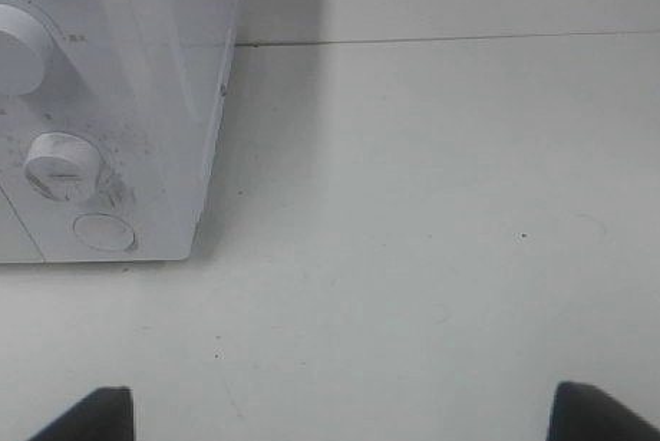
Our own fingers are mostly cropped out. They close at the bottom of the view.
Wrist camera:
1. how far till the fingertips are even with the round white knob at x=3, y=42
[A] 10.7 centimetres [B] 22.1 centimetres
[B]
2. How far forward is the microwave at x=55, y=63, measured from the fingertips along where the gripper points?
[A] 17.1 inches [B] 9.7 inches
[B]
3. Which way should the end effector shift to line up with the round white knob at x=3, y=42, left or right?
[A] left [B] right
[A]
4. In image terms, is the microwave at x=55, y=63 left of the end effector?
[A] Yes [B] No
[A]
